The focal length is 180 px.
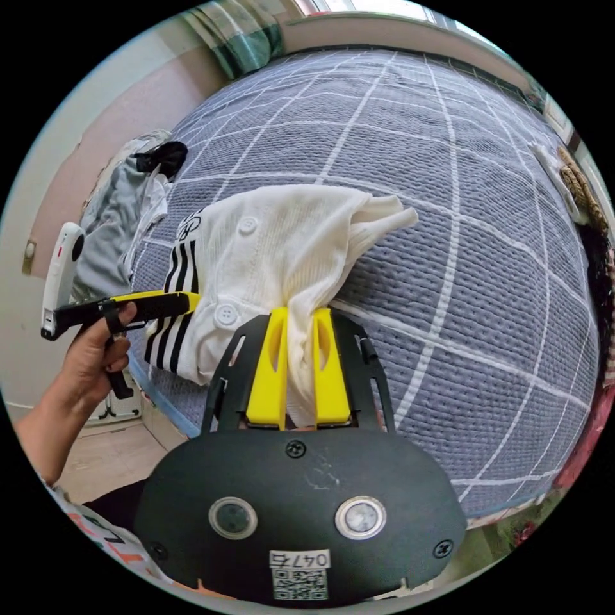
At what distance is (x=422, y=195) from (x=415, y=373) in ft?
0.672

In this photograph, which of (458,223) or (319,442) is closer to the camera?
(319,442)

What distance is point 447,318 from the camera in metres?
0.146

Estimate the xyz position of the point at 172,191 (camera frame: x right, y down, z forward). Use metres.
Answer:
(-0.316, -0.274, 0.285)

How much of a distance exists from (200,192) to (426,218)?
1.210ft

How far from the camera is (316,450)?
0.044 m

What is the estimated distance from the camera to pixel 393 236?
0.169 metres

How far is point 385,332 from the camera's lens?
16.3cm

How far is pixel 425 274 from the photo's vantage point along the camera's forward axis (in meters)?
0.158

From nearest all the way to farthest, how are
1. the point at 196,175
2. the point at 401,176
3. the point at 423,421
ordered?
the point at 423,421 → the point at 401,176 → the point at 196,175

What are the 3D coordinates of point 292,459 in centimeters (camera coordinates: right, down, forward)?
(-0.5, 4.4, 4.2)

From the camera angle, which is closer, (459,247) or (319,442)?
(319,442)

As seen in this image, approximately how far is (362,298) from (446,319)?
8.9cm

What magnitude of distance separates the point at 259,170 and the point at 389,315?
0.283 m

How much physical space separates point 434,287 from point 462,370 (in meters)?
0.089

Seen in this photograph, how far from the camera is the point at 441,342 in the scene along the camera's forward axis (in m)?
0.145

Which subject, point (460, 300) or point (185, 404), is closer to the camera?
point (460, 300)

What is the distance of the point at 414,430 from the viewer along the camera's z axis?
0.139m

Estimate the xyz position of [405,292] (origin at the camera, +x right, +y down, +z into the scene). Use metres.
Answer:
(0.094, -0.018, 0.162)

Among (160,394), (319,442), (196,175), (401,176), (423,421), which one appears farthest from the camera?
(196,175)

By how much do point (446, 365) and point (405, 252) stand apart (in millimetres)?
122

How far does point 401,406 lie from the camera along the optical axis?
0.146 m

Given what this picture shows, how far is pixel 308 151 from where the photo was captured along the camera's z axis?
20.9 centimetres
